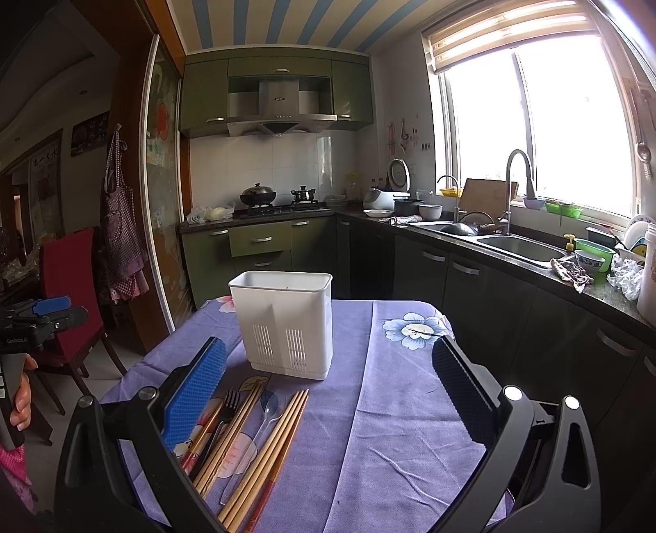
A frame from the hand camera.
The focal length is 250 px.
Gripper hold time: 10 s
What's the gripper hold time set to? 10 s
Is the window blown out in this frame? Yes, the window is overexposed to nearly pure white.
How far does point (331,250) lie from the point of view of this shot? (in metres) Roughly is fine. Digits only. 2.2
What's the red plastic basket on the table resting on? The basket is white, not red, and it's resting on a purple tablecloth.
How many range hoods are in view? Just one
